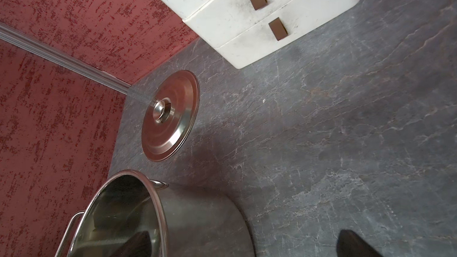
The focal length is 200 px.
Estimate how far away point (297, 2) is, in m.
0.319
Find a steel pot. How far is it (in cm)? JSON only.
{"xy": [191, 220], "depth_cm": 23.7}
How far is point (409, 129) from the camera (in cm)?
24.2
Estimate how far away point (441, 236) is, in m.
0.203
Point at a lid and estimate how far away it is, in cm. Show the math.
Position in the image: (172, 109)
Edge pixels: (149, 159), (191, 72)
Apparent size = √((191 - 149)² + (159 - 72)²) = 97 px
Real size ≈ 26.0 cm
Depth = focal length × real size / apparent size = 200 × 26.0 / 97 = 53.6 cm
